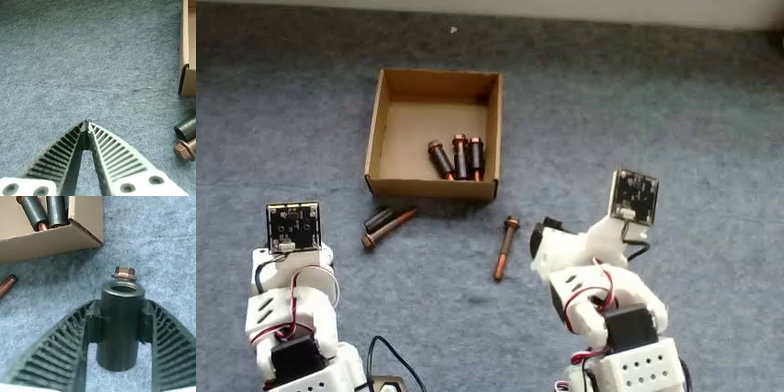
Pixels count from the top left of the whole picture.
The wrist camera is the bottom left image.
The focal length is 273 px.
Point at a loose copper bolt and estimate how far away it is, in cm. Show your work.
Location: (124, 272)
Opposite edges: (114, 272), (134, 274)
Size in the image = √((134 − 114)² + (274 − 272)²) = 20 px
Actual size ≈ 1.6 cm
Depth = focal length × actual size / size in the image = 273 × 1.6 / 20 = 21.8 cm
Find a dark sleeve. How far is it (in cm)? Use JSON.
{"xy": [119, 329], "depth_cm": 10.7}
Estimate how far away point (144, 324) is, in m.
0.11
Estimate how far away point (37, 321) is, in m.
0.24
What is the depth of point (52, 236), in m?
0.21
